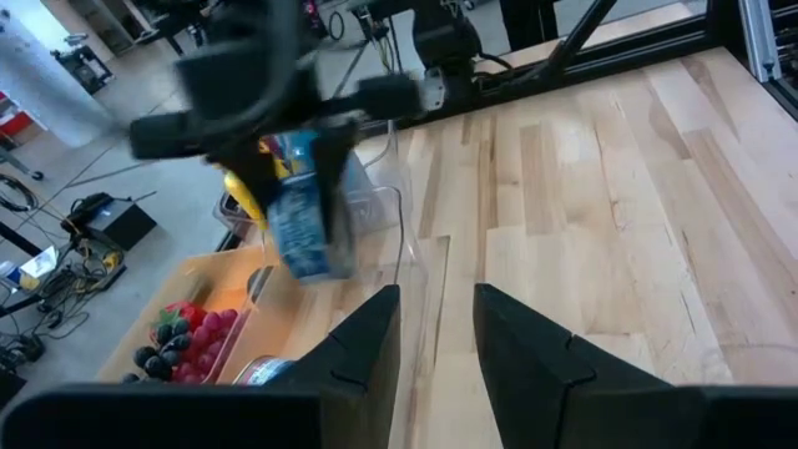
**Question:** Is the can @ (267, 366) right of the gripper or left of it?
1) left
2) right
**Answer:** 1) left

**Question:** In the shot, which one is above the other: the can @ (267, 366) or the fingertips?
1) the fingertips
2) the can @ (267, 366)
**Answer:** 1) the fingertips

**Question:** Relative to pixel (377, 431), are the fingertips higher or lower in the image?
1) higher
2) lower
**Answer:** 1) higher

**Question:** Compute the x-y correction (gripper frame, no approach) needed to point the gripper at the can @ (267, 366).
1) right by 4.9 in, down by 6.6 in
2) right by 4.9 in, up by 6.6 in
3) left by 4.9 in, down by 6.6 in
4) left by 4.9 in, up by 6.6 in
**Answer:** 3) left by 4.9 in, down by 6.6 in

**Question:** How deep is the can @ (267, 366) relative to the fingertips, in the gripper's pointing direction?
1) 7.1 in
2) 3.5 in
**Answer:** 1) 7.1 in

